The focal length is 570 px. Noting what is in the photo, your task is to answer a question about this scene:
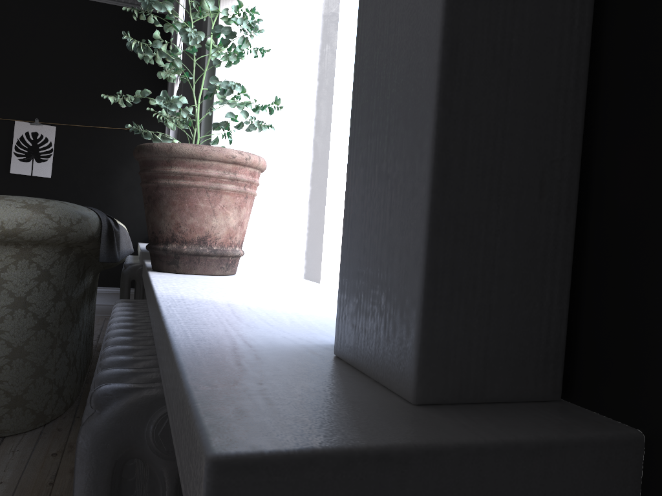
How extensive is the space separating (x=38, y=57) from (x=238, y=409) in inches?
277

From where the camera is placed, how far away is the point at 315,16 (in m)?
2.11

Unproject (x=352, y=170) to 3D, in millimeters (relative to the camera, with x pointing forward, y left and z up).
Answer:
(561, -21, 87)

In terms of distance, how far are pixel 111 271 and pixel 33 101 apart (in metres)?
2.02

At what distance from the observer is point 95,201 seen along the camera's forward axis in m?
6.50

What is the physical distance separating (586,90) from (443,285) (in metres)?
0.20

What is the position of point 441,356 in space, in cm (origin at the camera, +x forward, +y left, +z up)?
(42, -8, -7)

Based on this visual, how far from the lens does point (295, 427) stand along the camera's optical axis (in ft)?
1.15

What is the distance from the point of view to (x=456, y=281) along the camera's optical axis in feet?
1.39

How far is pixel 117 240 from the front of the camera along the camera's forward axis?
3.07 m

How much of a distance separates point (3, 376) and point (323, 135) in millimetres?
1882

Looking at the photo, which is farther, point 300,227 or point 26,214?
point 26,214

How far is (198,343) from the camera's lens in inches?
23.5

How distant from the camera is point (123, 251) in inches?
127

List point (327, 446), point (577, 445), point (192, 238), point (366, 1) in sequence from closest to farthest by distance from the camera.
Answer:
point (327, 446)
point (577, 445)
point (366, 1)
point (192, 238)

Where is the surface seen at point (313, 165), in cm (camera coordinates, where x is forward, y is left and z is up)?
(214, 6, 35)

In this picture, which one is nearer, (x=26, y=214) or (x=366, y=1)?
(x=366, y=1)

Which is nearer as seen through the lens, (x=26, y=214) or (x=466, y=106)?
(x=466, y=106)

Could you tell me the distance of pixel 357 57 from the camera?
1.86 ft

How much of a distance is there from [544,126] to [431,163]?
0.10 m

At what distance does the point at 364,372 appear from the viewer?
50 cm

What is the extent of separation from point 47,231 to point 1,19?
190 inches

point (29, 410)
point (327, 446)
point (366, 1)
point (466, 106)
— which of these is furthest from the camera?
point (29, 410)
